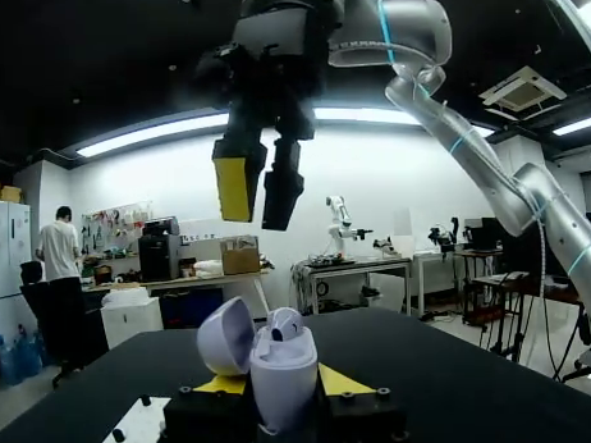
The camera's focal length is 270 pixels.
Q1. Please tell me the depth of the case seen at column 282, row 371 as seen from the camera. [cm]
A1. 8.3 cm

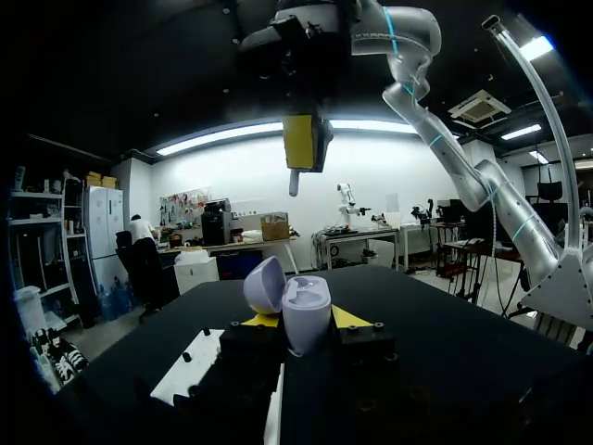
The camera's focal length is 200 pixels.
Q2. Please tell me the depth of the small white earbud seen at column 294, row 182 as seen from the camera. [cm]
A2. 14.6 cm

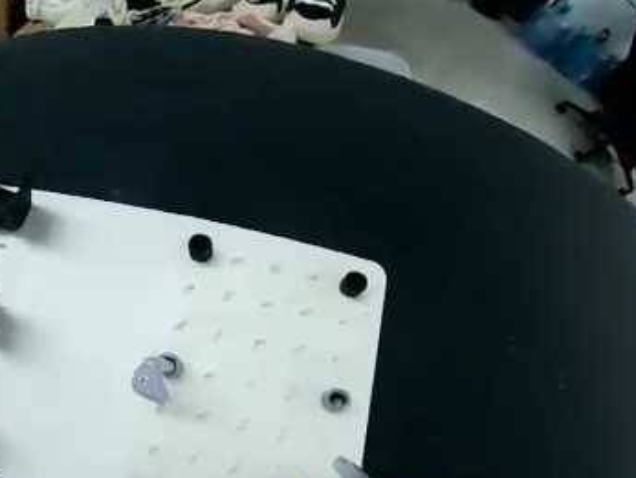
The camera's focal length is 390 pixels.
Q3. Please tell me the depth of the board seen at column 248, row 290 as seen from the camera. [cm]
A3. 19.1 cm

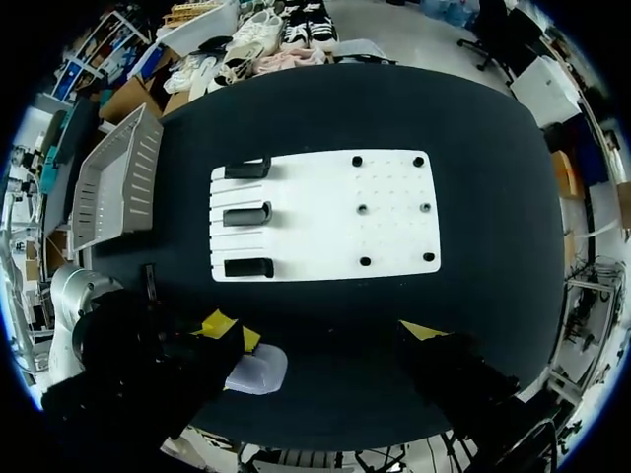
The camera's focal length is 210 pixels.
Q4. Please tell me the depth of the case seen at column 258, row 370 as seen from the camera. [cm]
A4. 10.4 cm

